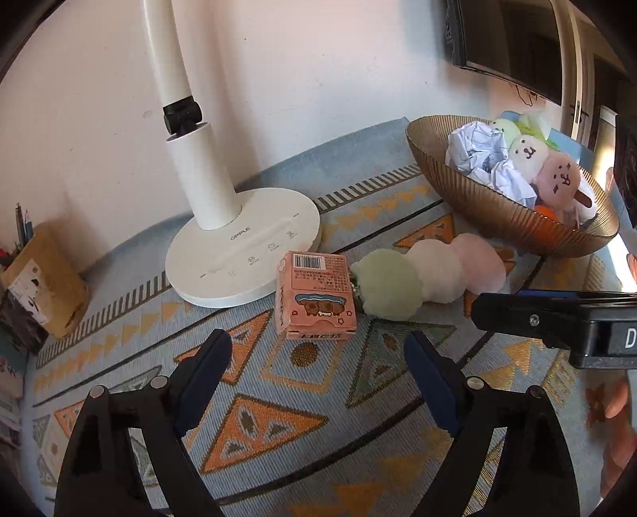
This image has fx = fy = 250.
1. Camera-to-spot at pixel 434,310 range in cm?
15.2 cm.
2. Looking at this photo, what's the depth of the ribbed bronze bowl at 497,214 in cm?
13.0 cm.
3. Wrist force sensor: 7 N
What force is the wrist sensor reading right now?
The wrist force sensor reads 7 N.
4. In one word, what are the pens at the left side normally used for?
Writing
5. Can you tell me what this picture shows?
A black gripper reaches toward a small pink carton and a row of soft plush balls on a patterned cloth, with a white stand and a bowl of plush toys behind them.
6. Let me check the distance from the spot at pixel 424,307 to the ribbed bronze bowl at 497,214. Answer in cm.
8.4 cm.
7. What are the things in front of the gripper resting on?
A patterned tablecloth
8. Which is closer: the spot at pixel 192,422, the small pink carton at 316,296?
The spot at pixel 192,422.
